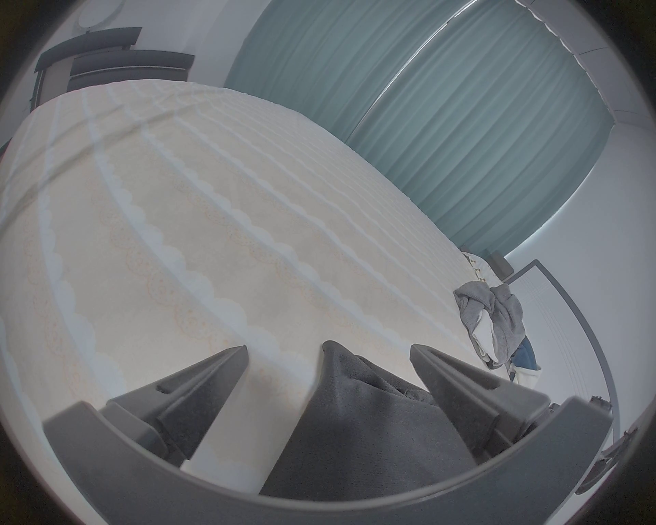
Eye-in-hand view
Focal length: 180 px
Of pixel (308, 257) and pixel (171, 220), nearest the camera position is pixel (171, 220).
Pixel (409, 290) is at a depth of 26.2 centimetres.
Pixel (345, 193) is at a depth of 35.7 centimetres.
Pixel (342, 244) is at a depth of 23.0 centimetres.
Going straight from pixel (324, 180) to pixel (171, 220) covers 29.2 centimetres.
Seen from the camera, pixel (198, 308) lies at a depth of 9.4 centimetres.
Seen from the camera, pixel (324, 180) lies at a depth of 34.3 centimetres.
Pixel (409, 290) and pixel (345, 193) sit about 22.9 centimetres from each other.
